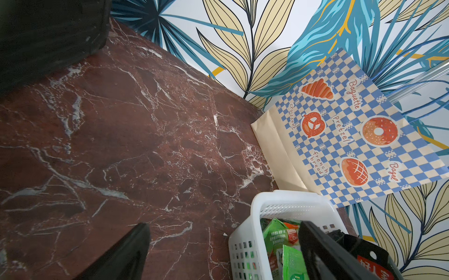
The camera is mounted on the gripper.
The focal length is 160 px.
If someone blew on the green packet near (293, 268) from the side facing the middle of the photo, which way would it drift in the image, left or right?
Options: right | left
Answer:
right
Which side of the image, right or left, is farther from the green packet near (293, 268)?
Options: left | right
Answer:
left
